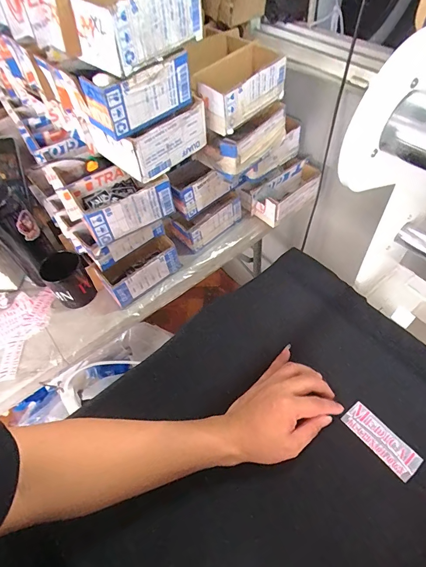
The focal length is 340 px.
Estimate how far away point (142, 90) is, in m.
0.472
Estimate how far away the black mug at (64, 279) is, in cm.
71.2
